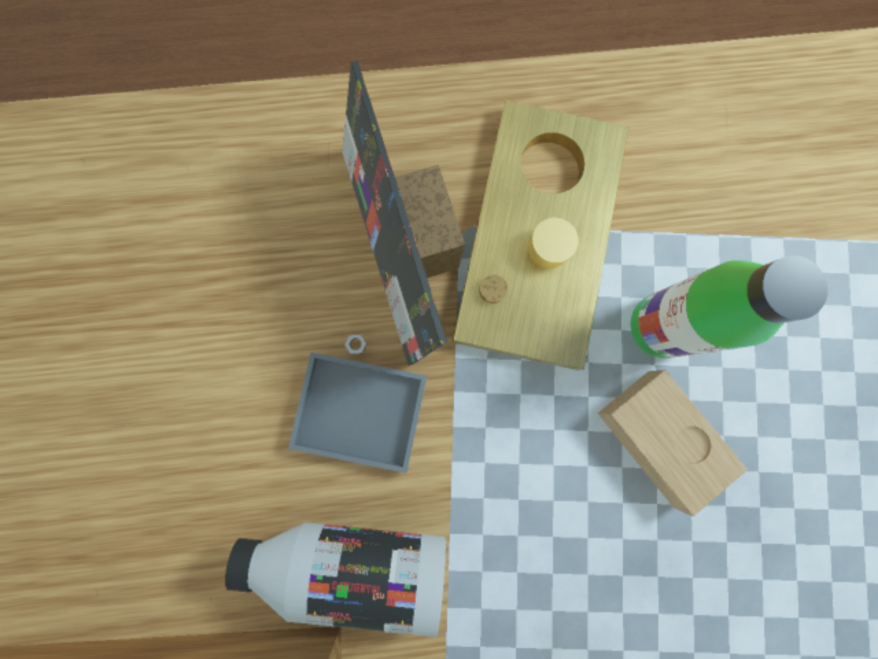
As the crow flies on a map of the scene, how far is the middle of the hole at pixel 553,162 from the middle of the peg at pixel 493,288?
10.2 cm
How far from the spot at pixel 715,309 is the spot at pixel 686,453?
11.7 cm
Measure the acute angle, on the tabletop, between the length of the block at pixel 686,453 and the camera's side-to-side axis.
52°
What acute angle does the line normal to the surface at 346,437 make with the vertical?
0°
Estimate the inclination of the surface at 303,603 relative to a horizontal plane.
19°
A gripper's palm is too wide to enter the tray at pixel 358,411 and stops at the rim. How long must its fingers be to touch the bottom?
1.0 cm
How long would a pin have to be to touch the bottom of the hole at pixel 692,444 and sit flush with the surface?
0.3 cm
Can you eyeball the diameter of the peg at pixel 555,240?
3.0 cm
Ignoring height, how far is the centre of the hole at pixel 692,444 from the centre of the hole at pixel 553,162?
21.2 cm
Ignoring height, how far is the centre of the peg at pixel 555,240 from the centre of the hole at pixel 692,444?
16.0 cm
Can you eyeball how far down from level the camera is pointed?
83°
